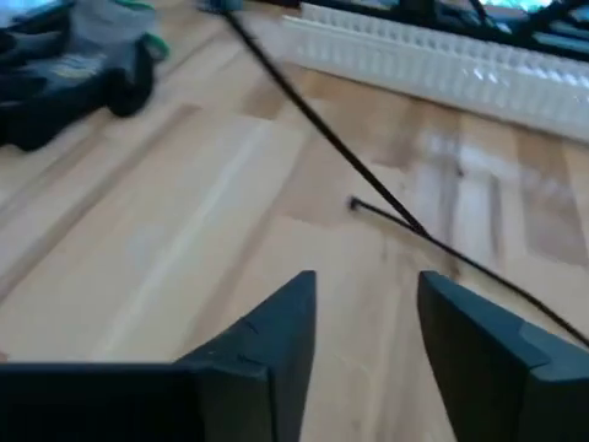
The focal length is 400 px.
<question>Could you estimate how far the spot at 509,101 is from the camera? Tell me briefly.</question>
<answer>Looks like 14.4 inches.</answer>
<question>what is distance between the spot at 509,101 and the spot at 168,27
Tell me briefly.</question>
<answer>Looks like 16.2 inches.</answer>
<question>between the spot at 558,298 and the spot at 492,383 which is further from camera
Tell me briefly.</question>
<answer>That's the spot at 558,298.</answer>
